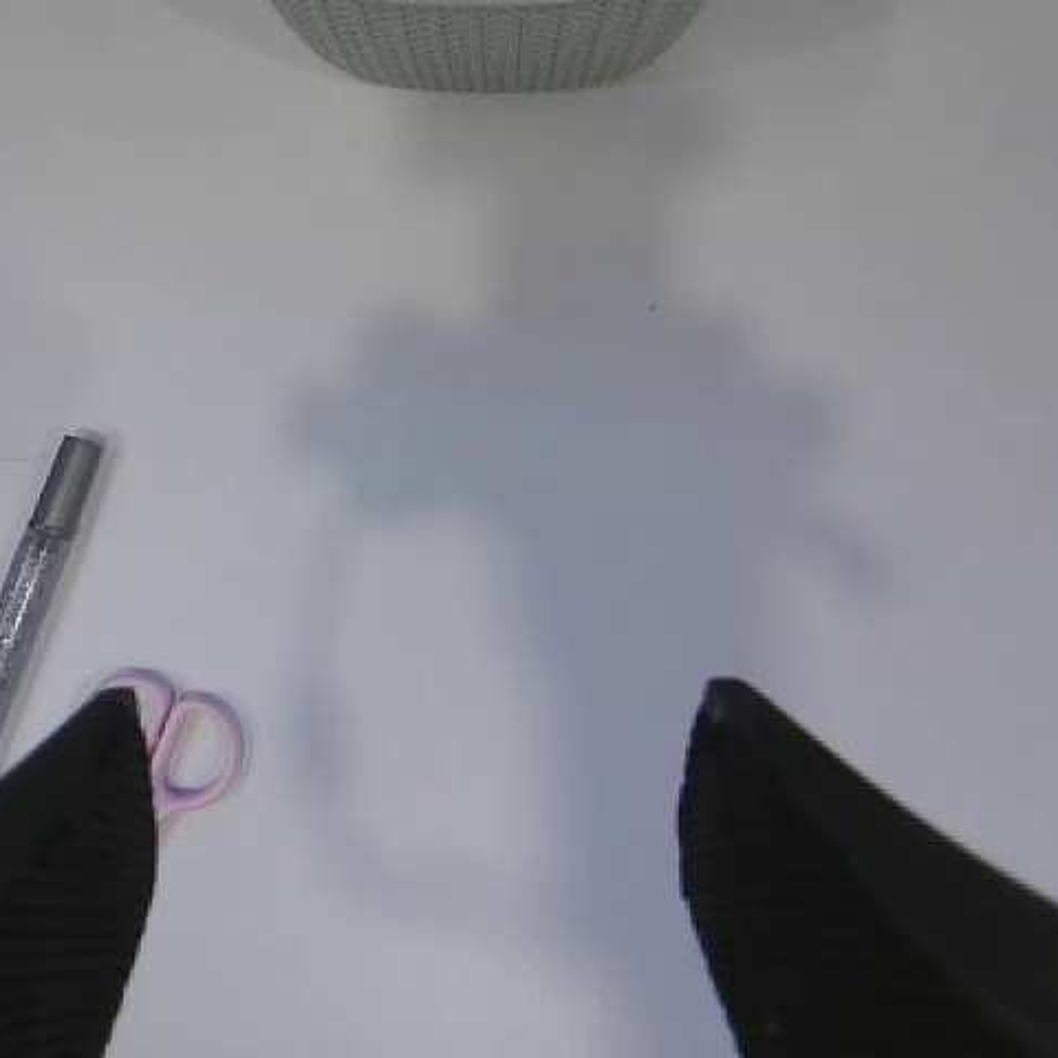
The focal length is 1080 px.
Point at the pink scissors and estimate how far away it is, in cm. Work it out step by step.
Location: (168, 710)
Opposite edges: (156, 674), (213, 800)
Apparent size = sqrt((213 - 156)^2 + (800 - 674)^2) = 138 px
Physical size: about 4.4 cm
Depth = focal length * physical size / apparent size = 1080 * 4.4 / 138 = 34.4 cm
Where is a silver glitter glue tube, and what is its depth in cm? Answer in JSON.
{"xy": [36, 567], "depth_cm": 34.7}
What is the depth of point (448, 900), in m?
0.334
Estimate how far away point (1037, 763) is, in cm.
32.4
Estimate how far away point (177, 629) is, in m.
0.351
